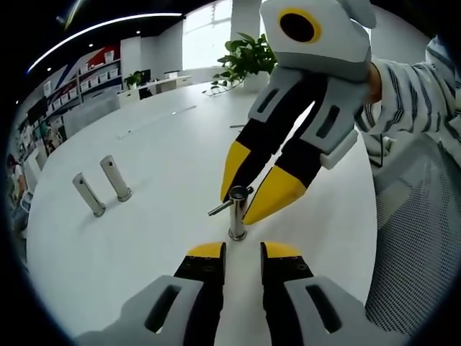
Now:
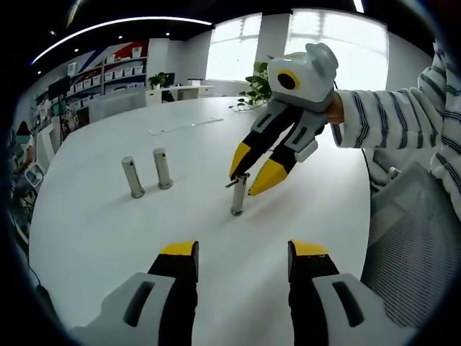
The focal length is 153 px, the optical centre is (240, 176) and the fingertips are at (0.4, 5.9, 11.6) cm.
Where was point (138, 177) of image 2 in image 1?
[94, 193]
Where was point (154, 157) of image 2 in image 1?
[102, 168]
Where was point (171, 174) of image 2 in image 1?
[128, 182]
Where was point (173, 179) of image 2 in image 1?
[132, 188]
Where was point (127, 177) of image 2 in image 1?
[83, 196]
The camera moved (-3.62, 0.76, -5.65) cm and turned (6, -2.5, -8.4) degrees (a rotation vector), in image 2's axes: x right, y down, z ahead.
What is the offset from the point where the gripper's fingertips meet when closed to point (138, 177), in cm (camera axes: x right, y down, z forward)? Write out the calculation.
In image 1: (94, 193)
Lens distortion: too large to triangulate
Depth: about 19.6 cm
Right of the camera: about -15.6 cm
Down from the camera: about 0.3 cm
From the fingertips = (right, down, depth) - fingertips = (-15.6, 0.3, 19.6) - (0.4, 5.9, 11.6) = (-16.0, -5.6, 8.0) cm
Would the fingertips close on that exact spot? no
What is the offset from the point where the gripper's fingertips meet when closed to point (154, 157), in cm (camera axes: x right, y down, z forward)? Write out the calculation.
In image 1: (102, 168)
Lens distortion: too large to triangulate
Depth: about 19.6 cm
Right of the camera: about -12.6 cm
Down from the camera: about -2.7 cm
From the fingertips = (right, down, depth) - fingertips = (-12.6, -2.7, 19.6) - (0.4, 5.9, 11.6) = (-13.0, -8.6, 8.0) cm
Would the fingertips close on that exact spot? no
